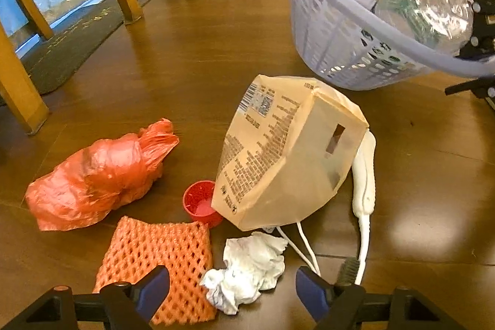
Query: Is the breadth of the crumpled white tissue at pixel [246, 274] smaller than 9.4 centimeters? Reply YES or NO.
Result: YES
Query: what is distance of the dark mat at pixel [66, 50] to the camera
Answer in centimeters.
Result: 49.7
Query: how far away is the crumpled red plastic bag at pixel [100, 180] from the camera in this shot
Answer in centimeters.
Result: 21.0
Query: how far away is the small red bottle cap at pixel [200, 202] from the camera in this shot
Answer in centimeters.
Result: 24.5
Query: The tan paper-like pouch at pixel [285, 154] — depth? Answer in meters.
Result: 0.146
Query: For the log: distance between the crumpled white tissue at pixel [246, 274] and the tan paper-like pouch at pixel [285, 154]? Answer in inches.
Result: 3.7
